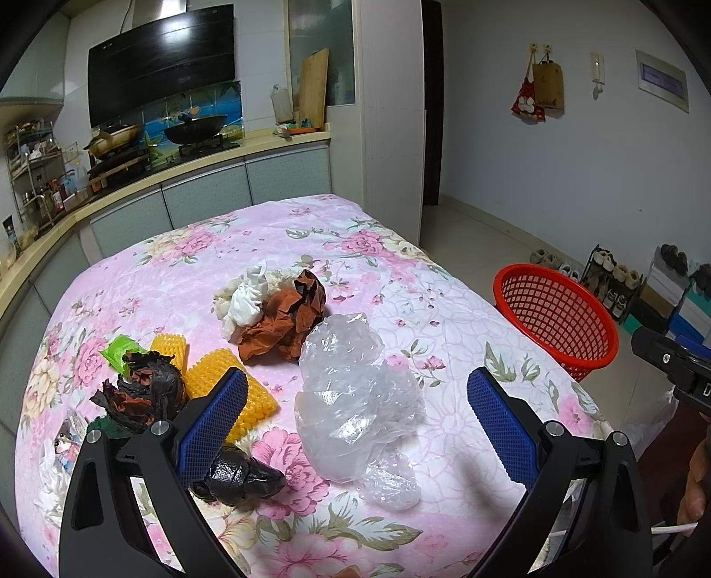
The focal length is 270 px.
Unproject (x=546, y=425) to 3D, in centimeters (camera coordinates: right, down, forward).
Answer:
(5.9, 4.0, 6.2)

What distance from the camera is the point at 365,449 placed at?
0.133 meters

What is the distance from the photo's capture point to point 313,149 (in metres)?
1.074

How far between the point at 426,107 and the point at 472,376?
2.419 meters

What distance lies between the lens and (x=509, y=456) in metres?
0.067

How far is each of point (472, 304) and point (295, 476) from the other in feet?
0.778

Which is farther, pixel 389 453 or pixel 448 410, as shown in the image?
pixel 448 410

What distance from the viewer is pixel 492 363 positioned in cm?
21.6

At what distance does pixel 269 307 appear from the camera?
0.223 meters

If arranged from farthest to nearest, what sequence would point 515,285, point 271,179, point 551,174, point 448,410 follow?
point 551,174
point 271,179
point 515,285
point 448,410

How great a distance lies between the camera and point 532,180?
5.135ft

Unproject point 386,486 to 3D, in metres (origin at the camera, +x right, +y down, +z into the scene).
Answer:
(0.017, 0.104, 0.123)

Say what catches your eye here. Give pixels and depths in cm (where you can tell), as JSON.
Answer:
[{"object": "brown paper wad", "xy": [289, 318], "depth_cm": 21.6}, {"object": "black-and-orange paper ball", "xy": [142, 395], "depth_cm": 13.8}, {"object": "yellow spiky mat", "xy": [210, 371], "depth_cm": 19.7}, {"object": "crumpled black wad", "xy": [242, 478], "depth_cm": 11.8}, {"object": "green scrap", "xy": [118, 351]}, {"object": "floral quilt", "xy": [444, 320], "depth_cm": 25.6}]

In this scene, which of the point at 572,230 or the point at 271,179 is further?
the point at 572,230

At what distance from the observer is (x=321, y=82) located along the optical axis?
0.914 m

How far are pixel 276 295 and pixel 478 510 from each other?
227mm

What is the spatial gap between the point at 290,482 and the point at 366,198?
1.041 meters

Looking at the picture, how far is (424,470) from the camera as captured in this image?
149 mm
